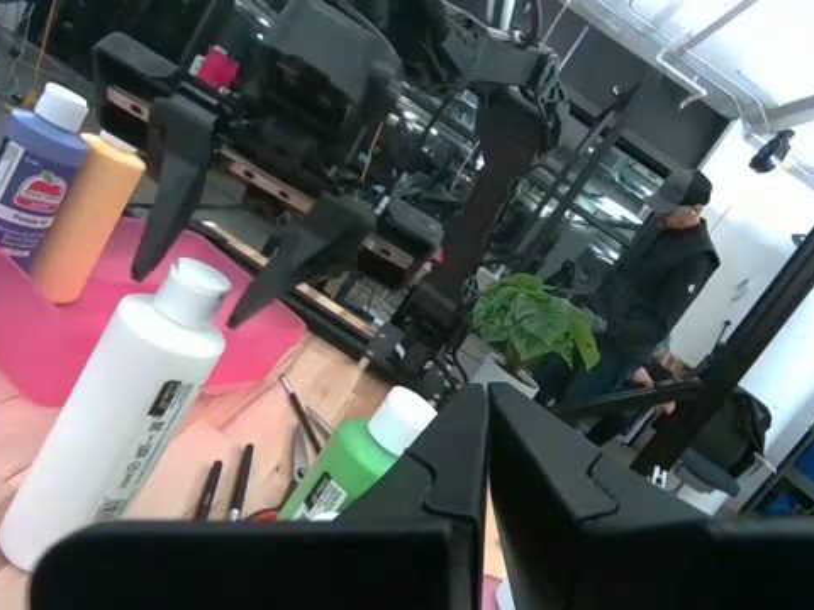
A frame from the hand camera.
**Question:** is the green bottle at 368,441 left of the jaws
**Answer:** yes

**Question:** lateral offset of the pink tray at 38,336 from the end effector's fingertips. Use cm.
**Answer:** 26.1 cm to the left

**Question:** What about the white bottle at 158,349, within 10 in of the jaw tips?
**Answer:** yes

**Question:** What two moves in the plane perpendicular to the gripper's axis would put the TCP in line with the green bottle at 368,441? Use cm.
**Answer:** 4.5 cm to the left, 8.9 cm down

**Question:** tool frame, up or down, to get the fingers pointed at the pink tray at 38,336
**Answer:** down

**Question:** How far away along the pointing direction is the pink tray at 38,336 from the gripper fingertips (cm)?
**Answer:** 21.2 cm

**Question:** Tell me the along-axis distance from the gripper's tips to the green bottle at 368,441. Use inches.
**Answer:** 4.8 in

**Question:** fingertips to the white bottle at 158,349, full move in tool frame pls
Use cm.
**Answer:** 13.2 cm to the left, 4.1 cm down, 11.7 cm forward

